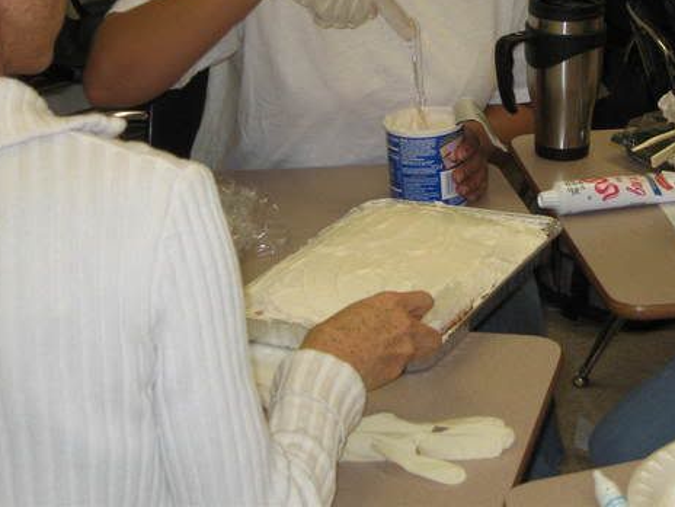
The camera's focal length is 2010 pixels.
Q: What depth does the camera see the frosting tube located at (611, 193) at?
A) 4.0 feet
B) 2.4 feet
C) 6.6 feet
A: C
